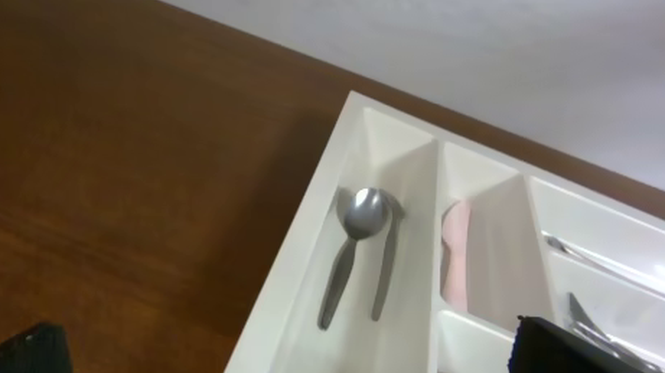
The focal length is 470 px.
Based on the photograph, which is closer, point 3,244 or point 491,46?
point 3,244

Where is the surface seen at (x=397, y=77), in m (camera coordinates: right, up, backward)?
(0.081, 0.139, -0.601)

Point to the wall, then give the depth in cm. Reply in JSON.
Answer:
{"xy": [479, 5], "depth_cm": 53.9}

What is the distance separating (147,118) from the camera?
1.278 feet

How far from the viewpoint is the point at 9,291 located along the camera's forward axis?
236 millimetres

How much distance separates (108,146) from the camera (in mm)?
348

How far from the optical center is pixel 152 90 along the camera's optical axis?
1.396 ft

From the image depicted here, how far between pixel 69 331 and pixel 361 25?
0.464 metres

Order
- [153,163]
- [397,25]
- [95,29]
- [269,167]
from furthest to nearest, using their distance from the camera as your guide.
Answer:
1. [397,25]
2. [95,29]
3. [269,167]
4. [153,163]

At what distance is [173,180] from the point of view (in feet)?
1.128

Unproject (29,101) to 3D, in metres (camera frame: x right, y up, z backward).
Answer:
(-0.243, 0.068, -0.354)

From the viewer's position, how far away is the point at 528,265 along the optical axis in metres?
0.308

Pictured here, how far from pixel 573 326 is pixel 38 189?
394mm

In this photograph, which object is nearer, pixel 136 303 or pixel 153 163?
pixel 136 303

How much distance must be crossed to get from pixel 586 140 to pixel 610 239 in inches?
8.18

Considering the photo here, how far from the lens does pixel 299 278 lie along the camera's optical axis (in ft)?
0.667

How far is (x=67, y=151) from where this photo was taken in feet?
1.076

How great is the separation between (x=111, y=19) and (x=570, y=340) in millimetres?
552
